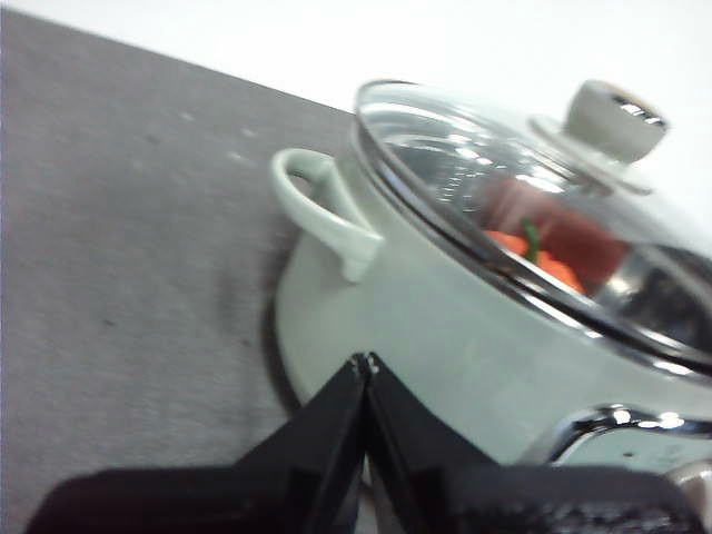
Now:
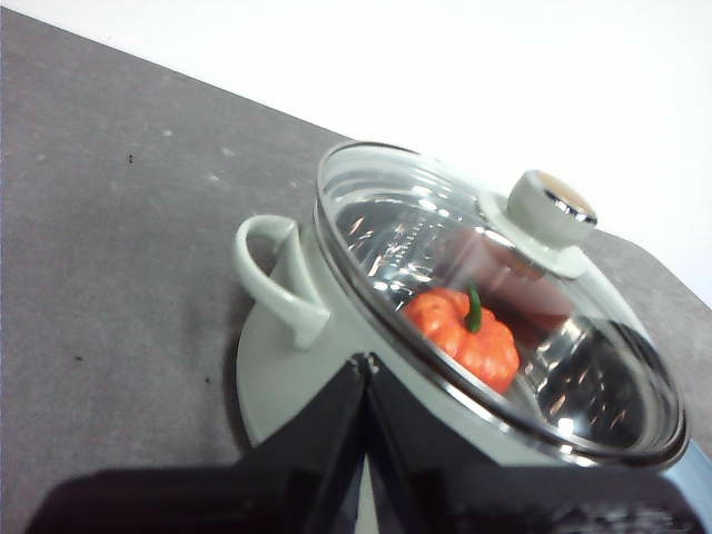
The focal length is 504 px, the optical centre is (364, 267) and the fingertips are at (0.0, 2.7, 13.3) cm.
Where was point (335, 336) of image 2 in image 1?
[390, 263]
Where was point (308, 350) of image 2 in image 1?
[359, 283]
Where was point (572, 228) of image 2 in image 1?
[643, 133]
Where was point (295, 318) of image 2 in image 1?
[344, 243]
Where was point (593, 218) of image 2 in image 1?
[665, 123]
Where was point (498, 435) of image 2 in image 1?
[588, 344]
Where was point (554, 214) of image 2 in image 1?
[623, 118]
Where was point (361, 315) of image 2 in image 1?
[421, 233]
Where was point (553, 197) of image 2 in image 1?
[621, 101]
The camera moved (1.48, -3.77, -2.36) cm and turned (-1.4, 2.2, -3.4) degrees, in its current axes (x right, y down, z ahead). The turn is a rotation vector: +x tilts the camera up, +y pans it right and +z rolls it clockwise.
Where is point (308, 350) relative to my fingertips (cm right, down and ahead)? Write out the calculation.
Same point in image 1: (359, 283)
Lens distortion: small
With the camera's turn undone = (359, 283) rotated by (1.4, -2.2, 3.4) degrees = (339, 270)
Shift in y = 270 - 350 = -80 px
Pixels from centre = 270 - 267 = 3 px
Depth = (focal length × move down - pixels from centre × move ahead) / shift = (504 × (-3.77) - 3 × (-2.36)) / (-80) = (-1900.08 - (-7.08)) / (-80) = -1893 / (-80) = 23.7 cm
Right of the camera = (x - centre x) × depth / focal length = (308 - 364) × 23.7 / 504 = -2.6 cm
Down from the camera = (y - centre y) × depth / focal length = (350 - 267) × 23.7 / 504 = 3.9 cm
Offset = (right, down, depth) - fingertips = (-2.6, 3.9, 23.7) - (0.0, 2.7, 13.3) = (-2.6, 1.2, 10.4) cm
Would the fingertips close on that exact spot? no
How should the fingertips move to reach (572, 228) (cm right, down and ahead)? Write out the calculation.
Same point in image 1: (643, 133)
Lens distortion: small
With the camera's turn undone = (643, 133) rotated by (1.4, -2.2, 3.4) degrees = (628, 139)
Shift in y = 139 - 228 = -89 px
Pixels from centre = 139 - 267 = -128 px
Depth = (focal length × move down - pixels from centre × move ahead) / shift = (504 × (-3.77) - (-128) × (-2.36)) / (-89) = (-1900.08 - 302.08) / (-89) = -2202.16 / (-89) = 24.7 cm
Right of the camera = (x - centre x) × depth / focal length = (572 - 364) × 24.7 / 504 = 10.2 cm
Down from the camera = (y - centre y) × depth / focal length = (228 - 267) × 24.7 / 504 = -1.9 cm
Offset = (right, down, depth) - fingertips = (10.2, -1.9, 24.7) - (0.0, 2.7, 13.3) = (10.2, -4.6, 11.4) cm
Would the fingertips close on that exact spot? no
